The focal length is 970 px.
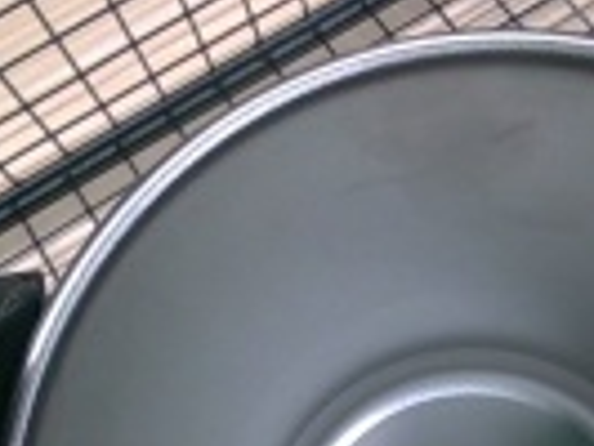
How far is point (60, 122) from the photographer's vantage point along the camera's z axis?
23.1cm

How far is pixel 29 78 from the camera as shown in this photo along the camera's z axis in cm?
23.7

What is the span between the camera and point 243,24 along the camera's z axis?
23.2 centimetres

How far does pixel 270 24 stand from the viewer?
233mm

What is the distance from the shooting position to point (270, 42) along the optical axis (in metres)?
0.226

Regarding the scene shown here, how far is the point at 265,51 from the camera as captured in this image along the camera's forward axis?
0.226m

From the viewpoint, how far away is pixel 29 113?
0.223m

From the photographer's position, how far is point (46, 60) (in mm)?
239
